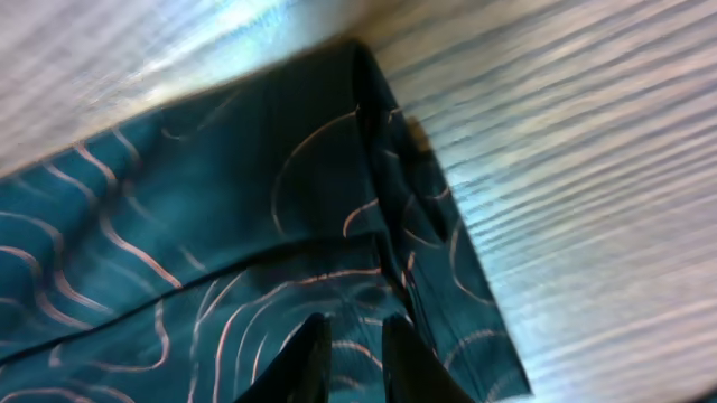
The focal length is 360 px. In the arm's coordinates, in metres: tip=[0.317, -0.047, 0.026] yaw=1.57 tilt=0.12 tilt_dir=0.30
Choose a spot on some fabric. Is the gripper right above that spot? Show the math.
Fabric: at (252, 212)
Spot straight below the gripper: (352, 251)
Error right in the image ~ -0.032 m
Error up in the image ~ 0.015 m
Image right, in the arm's axes = (cos(yaw), sin(yaw)) = (cos(1.57), sin(1.57)) = (0.001, 1.000)
Image up, in the arm's axes = (-sin(yaw), cos(yaw)) = (-1.000, 0.001)
Move = error right * image right + error up * image up = -0.032 * (0.001, 1.000) + 0.015 * (-1.000, 0.001) = (-0.015, -0.032) m
Goal = tip + move = (0.317, -0.047) + (-0.015, -0.032) = (0.302, -0.079) m
Length of the move = sqrt((-0.015)**2 + (-0.032)**2) = 0.035 m
Lined up (within 0.02 m)? 0.035 >= 0.02, so no
